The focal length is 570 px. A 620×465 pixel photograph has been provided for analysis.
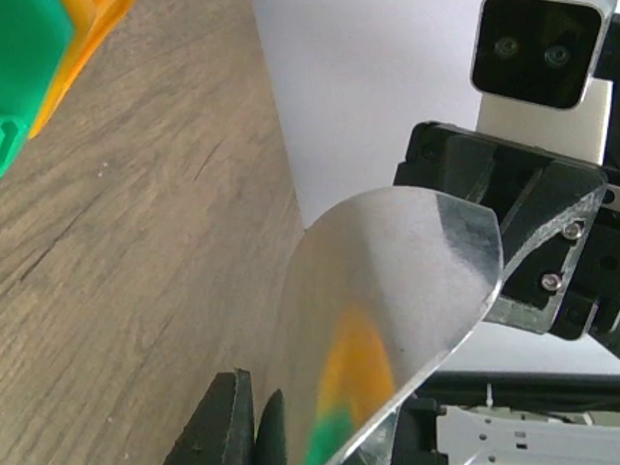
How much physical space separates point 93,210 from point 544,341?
2.365ft

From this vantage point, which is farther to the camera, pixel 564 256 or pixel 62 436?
pixel 62 436

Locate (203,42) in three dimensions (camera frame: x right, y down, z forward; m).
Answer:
(-0.087, -0.155, 0.448)

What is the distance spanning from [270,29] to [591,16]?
1.604 ft

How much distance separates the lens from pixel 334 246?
95mm

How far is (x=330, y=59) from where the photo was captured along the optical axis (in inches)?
25.48

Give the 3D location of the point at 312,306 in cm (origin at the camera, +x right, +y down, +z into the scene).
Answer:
(0.0, 1.1, 8.7)

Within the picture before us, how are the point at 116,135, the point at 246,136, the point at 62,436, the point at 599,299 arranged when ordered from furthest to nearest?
1. the point at 246,136
2. the point at 116,135
3. the point at 62,436
4. the point at 599,299

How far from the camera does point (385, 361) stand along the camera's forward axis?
71 mm

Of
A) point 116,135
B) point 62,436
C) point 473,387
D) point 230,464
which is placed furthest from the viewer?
point 473,387

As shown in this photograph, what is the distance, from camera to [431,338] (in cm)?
7.3

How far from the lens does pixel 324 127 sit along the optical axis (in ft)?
2.29

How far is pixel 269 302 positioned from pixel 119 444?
27.2cm

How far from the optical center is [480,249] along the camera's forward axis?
0.09 m

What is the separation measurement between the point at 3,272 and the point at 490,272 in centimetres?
21.6

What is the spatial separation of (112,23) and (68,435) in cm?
20.0

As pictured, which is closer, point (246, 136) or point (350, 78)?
point (246, 136)

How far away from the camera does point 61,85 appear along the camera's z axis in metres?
0.19

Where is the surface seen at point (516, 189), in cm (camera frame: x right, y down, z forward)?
(8.1, -1.7, 22.9)

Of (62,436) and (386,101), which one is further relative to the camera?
(386,101)

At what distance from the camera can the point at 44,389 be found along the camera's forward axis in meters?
0.25

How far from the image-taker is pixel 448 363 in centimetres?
89.2
